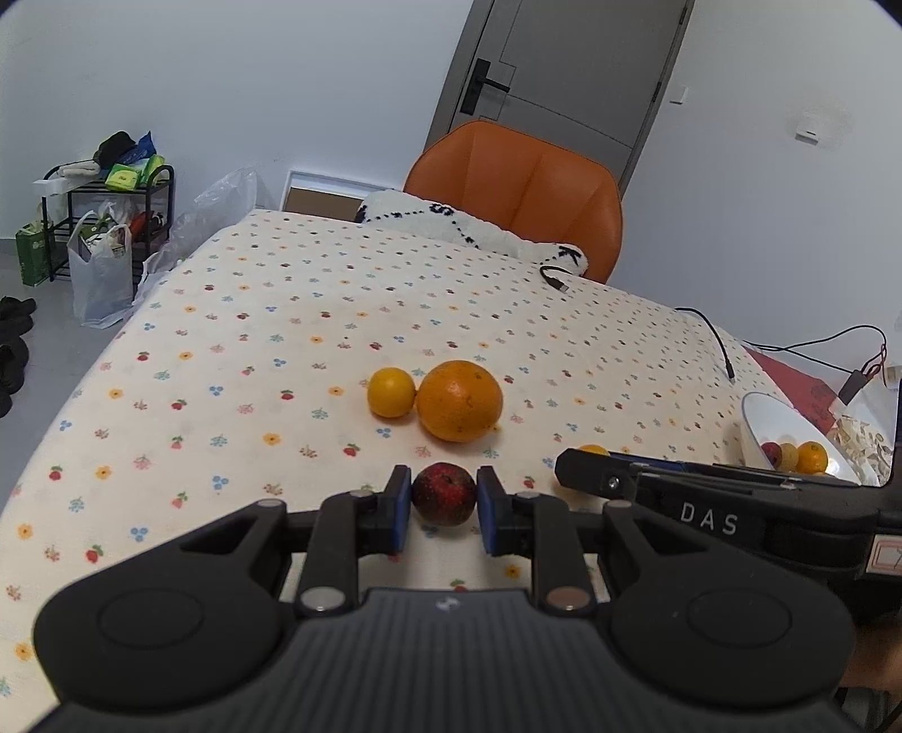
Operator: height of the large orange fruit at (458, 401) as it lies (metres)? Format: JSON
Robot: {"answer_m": 0.035}
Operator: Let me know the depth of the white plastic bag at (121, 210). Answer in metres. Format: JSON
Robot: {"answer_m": 1.173}
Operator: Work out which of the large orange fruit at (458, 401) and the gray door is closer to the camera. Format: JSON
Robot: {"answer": "large orange fruit"}
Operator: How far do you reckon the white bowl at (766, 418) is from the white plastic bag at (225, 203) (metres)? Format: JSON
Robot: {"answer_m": 1.544}
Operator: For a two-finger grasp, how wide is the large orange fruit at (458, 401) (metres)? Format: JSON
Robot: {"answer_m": 0.042}
